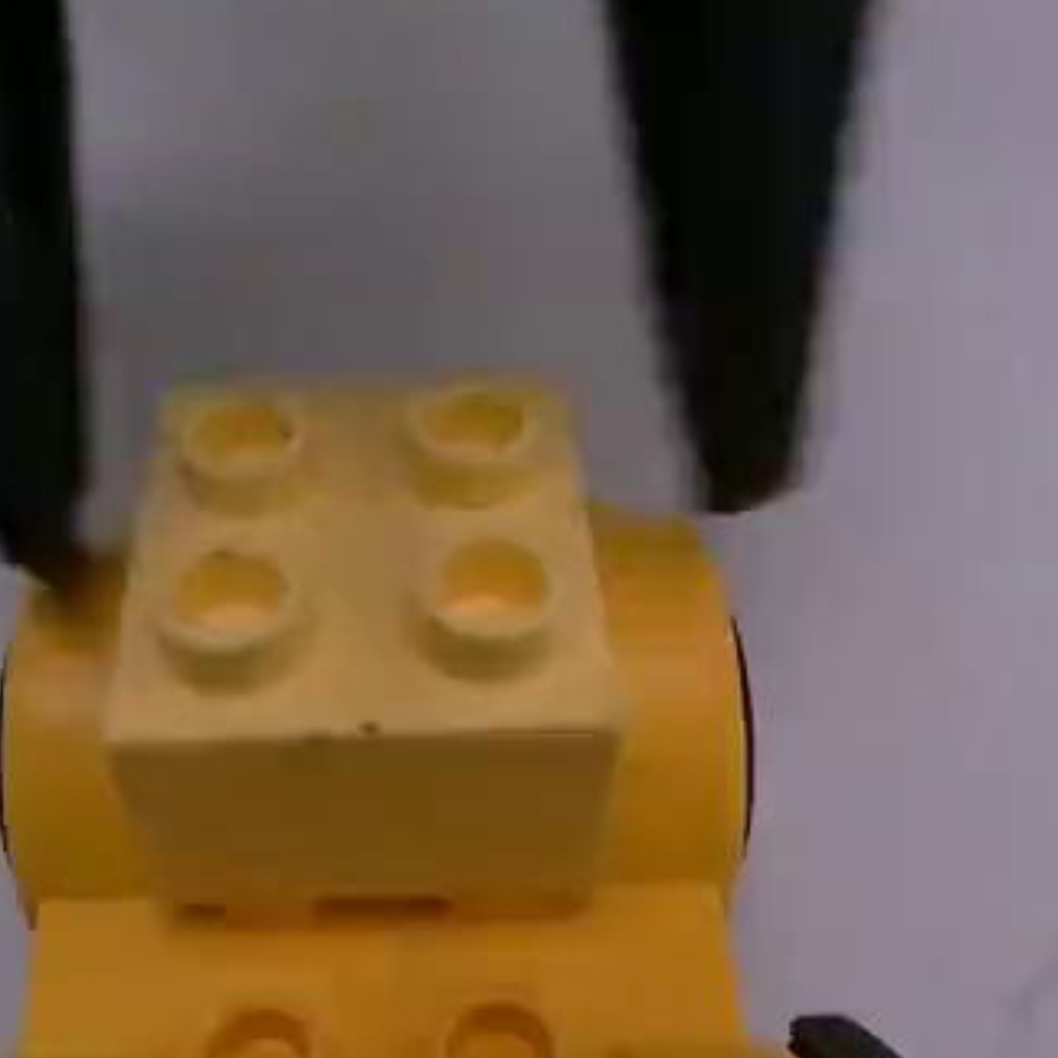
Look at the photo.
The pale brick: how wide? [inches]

1.3 inches

